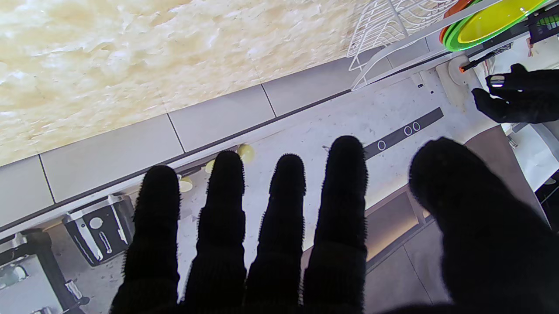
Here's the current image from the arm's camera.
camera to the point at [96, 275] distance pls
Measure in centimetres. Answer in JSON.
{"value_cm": 41.1}
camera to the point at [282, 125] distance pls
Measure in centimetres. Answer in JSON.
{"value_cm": 59.0}
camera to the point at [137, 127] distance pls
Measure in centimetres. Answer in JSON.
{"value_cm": 47.0}
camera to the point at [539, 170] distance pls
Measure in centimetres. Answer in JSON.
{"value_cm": 178.0}
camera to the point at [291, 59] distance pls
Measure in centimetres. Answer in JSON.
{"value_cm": 49.2}
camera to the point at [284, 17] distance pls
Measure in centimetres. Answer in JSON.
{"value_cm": 32.2}
